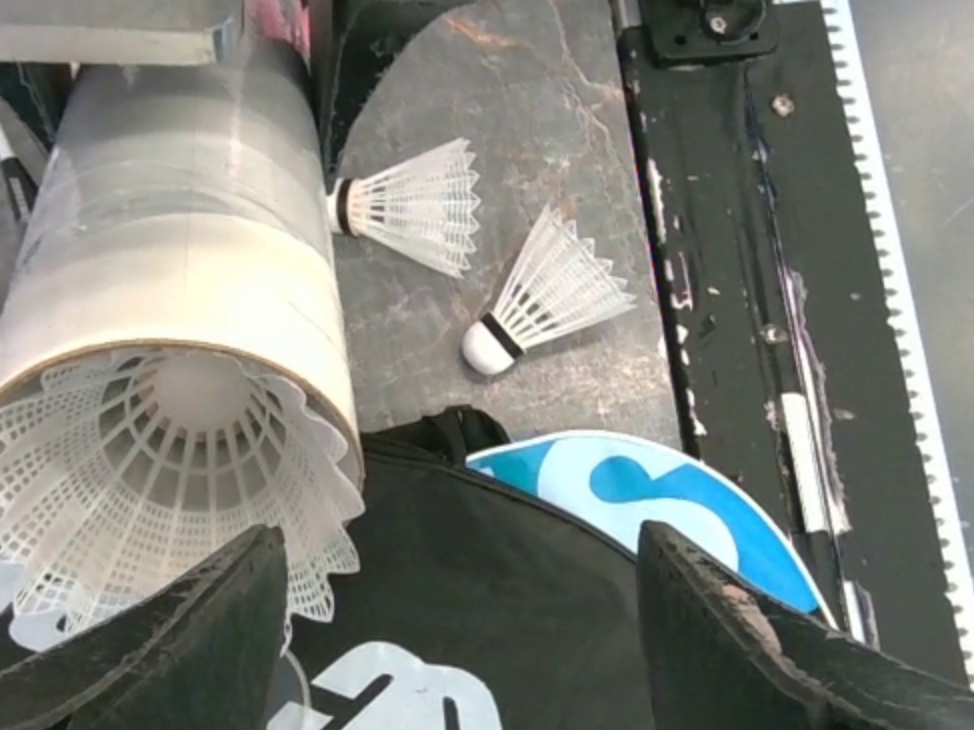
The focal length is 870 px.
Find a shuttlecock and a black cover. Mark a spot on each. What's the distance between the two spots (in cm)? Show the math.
Shuttlecock: pixel (565, 295), depth ≈ 39.5 cm
Black cover: pixel (489, 599), depth ≈ 37.4 cm
Offset across the image ≈ 13.9 cm
Depth offset = 39.5 − 37.4 = 2.1 cm
Straight-line distance = √(offset across the image² + depth offset²) = √(13.9² + 2.1²) = 14.1 cm
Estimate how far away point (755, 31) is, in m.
0.46
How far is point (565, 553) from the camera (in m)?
0.37
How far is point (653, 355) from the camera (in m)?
0.44
